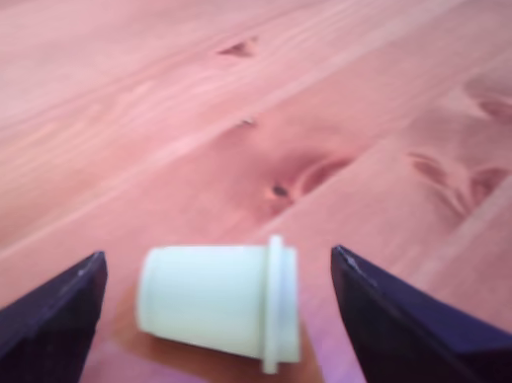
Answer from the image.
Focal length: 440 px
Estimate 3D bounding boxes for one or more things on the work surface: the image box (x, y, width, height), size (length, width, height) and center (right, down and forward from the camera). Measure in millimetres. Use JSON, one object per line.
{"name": "white plastic bottle cap", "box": [136, 236, 164, 137], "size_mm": [43, 33, 33], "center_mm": [-12, 34, 129]}

